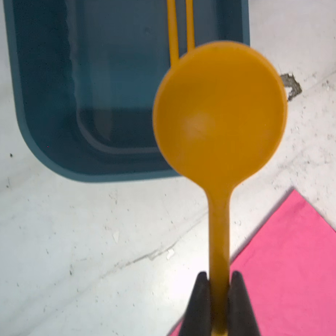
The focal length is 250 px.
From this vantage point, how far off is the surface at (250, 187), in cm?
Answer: 25
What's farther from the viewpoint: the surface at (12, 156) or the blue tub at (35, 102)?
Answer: surface at (12, 156)
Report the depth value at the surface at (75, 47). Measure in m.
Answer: 0.24
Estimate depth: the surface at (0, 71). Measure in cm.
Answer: 25
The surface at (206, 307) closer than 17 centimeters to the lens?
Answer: Yes
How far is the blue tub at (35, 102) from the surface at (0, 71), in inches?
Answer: 3
